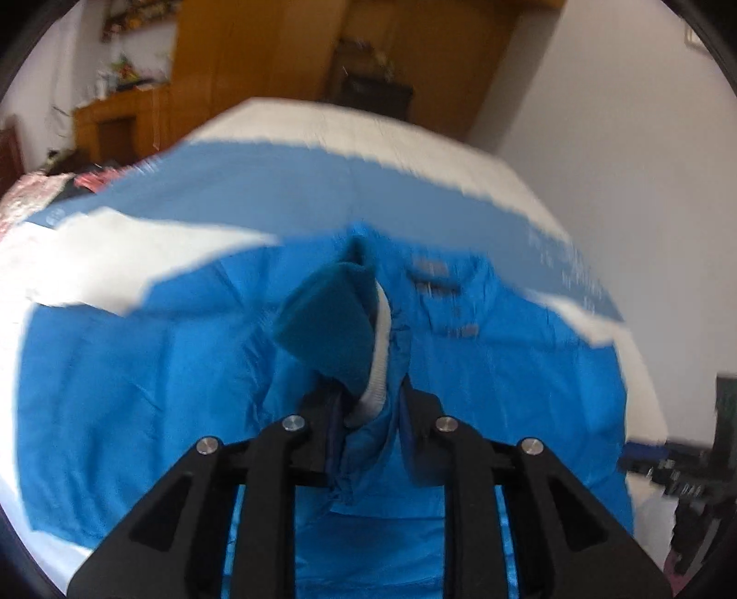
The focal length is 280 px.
depth of point 268,512: 1.7 in.
point 488,99 distance to camera: 73.9 in.
point 272,248 z-depth: 9.9 in.
sensor-to-point 153,463 distance: 4.4 in.
depth at point 511,308: 11.9 in.
point 415,81 distance from viewpoint: 71.7 in.
depth at point 426,271: 11.8 in.
